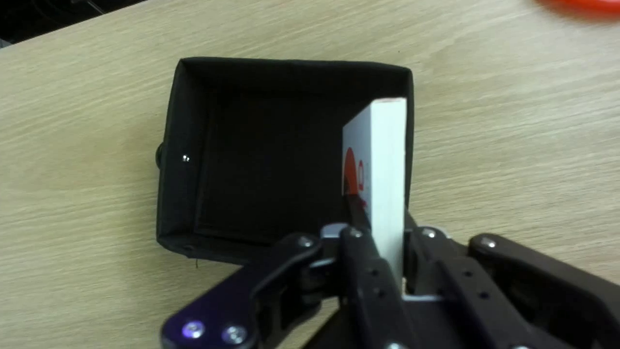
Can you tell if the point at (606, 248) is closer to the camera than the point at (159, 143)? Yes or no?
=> Yes
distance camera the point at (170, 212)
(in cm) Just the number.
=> 27
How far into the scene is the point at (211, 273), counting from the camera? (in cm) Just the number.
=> 31
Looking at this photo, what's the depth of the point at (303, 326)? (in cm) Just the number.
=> 29
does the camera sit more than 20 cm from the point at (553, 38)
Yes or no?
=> Yes
